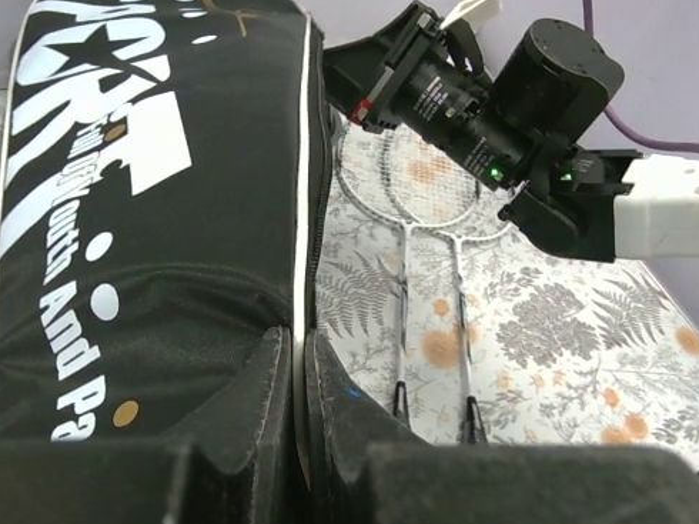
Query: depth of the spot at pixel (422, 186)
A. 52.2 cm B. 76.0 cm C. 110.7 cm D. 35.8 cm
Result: B
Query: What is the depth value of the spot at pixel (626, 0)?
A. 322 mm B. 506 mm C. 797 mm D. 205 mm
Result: C
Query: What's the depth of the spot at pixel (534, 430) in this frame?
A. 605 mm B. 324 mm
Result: A
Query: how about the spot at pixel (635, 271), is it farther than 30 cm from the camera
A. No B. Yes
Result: B
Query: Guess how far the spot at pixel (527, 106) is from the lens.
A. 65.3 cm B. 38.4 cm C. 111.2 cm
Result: B
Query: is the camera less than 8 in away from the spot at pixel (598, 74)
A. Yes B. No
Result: B
